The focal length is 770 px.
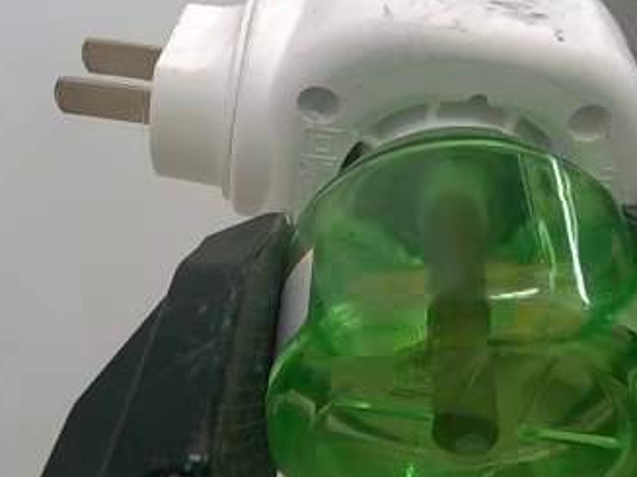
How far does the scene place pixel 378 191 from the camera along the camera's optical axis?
82mm

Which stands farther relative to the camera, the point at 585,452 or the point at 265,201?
the point at 265,201

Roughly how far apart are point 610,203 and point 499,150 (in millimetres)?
13

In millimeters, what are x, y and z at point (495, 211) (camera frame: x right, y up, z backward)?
(18, 3, -77)

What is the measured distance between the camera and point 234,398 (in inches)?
2.62

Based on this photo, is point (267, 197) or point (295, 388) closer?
point (295, 388)

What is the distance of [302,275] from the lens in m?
0.081

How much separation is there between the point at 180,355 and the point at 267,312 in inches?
0.51

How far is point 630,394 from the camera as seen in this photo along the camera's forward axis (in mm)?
71

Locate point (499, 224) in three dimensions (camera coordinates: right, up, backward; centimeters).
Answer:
(1.8, 0.1, -7.6)

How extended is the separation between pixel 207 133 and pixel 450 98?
3.5 cm

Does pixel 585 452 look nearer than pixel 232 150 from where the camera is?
Yes

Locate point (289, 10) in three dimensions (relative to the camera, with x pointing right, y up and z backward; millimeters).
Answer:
(-4, 31, -104)

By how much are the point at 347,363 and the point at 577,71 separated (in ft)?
0.149

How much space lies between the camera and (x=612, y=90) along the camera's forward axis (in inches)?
3.55

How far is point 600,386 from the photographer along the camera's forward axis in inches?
2.80

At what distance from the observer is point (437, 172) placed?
8.0 centimetres

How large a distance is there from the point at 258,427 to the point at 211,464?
13mm

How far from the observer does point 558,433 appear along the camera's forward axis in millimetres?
75

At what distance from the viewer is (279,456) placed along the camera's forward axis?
0.079m

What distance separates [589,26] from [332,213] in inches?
1.64
